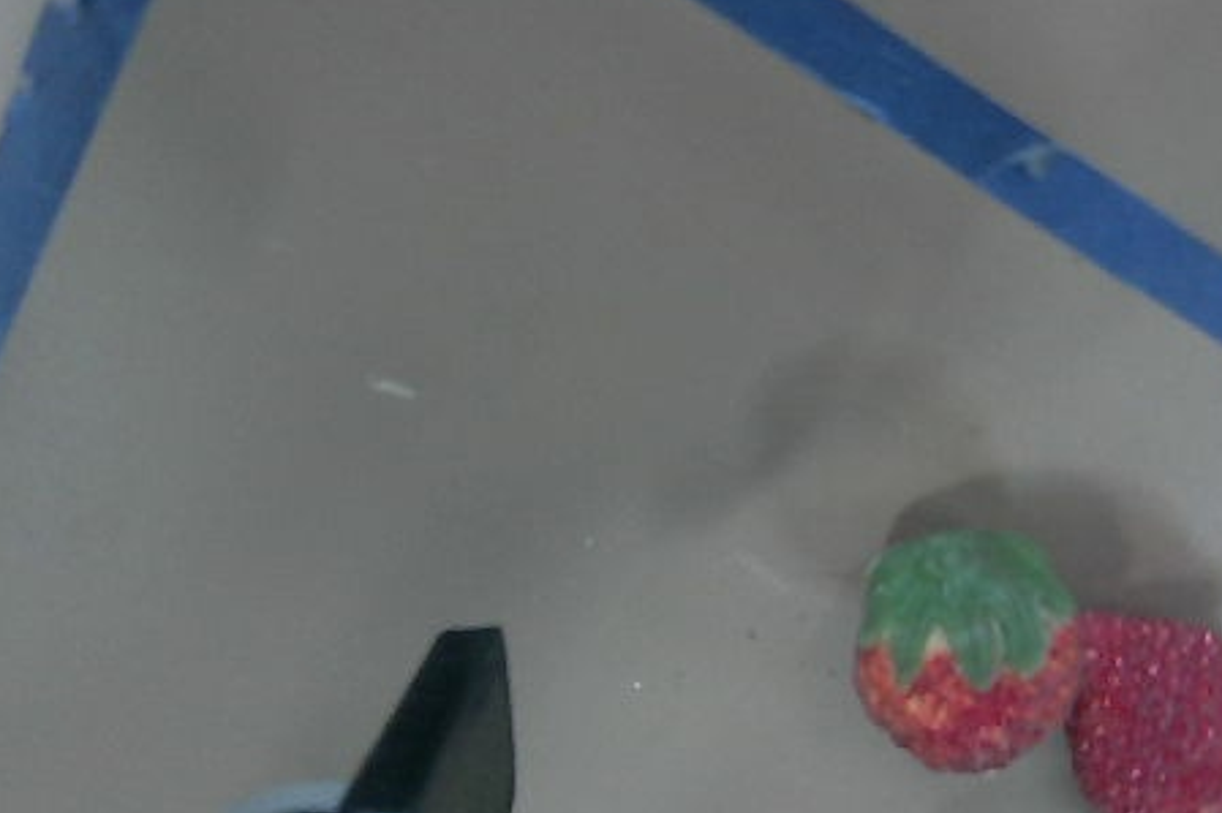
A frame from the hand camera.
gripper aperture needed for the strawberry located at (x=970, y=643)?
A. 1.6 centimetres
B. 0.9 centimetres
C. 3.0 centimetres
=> C. 3.0 centimetres
